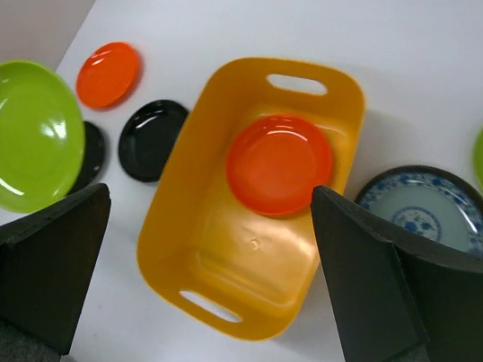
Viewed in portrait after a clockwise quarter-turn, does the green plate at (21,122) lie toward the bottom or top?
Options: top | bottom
top
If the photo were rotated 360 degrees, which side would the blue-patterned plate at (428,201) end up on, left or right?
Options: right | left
right
